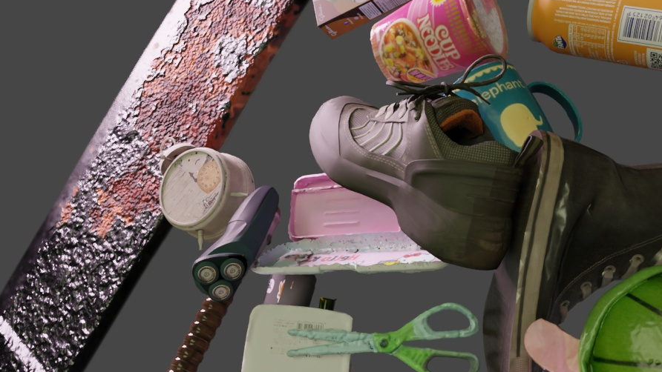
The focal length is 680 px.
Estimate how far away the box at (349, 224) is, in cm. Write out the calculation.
Edges: (254, 265), (445, 265)
True size: about 18.2 cm
Size in pixels = 445 - 254 = 191 px
Depth = focal length * true size / size in pixels = 680 * 18.2 / 191 = 64.8 cm
